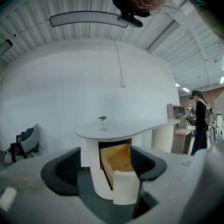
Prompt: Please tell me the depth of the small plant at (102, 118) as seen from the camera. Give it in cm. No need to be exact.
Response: 73 centimeters

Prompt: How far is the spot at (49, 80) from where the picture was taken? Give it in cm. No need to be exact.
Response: 68 centimeters

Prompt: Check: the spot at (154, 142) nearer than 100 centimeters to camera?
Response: Yes

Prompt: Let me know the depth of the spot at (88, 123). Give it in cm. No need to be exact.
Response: 81 centimeters

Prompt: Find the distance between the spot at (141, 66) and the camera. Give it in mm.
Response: 1161 millimeters

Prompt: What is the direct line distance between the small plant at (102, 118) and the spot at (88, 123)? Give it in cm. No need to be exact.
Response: 22 centimeters

